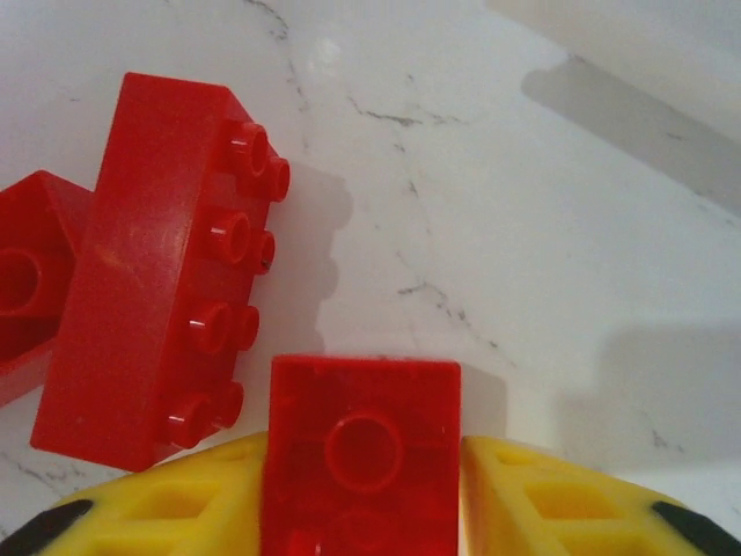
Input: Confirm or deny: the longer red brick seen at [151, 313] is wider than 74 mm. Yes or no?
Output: no
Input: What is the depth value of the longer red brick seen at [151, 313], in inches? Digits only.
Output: 2.8
